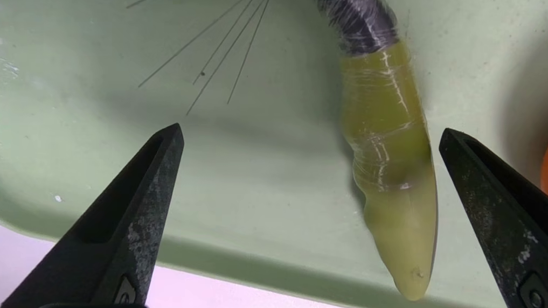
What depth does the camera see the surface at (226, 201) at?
About 158 millimeters.
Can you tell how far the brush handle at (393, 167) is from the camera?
About 120 millimeters.
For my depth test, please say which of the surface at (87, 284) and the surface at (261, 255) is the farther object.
The surface at (261, 255).
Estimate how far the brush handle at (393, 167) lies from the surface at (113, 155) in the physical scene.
About 114 millimeters.
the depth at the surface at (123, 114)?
About 143 millimeters.
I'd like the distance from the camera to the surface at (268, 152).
About 149 millimeters.
